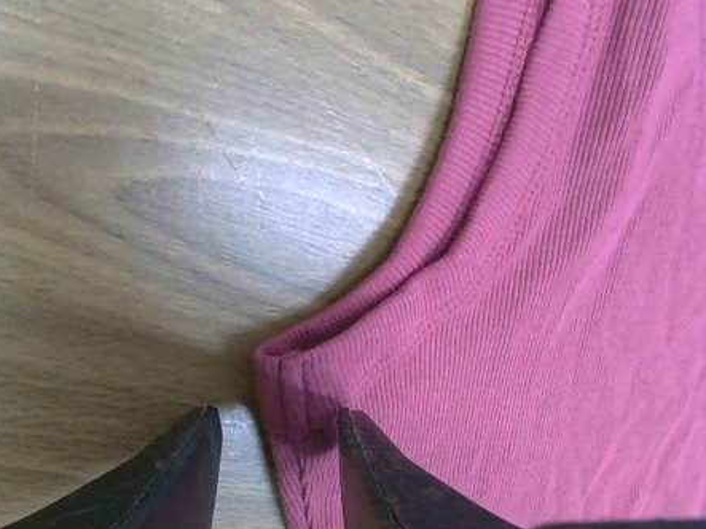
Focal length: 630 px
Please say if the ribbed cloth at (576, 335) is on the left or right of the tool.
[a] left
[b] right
b
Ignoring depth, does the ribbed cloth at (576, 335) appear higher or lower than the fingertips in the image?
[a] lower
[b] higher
b
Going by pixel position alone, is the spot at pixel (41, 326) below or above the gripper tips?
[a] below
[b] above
b
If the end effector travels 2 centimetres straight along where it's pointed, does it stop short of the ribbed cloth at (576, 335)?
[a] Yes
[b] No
a
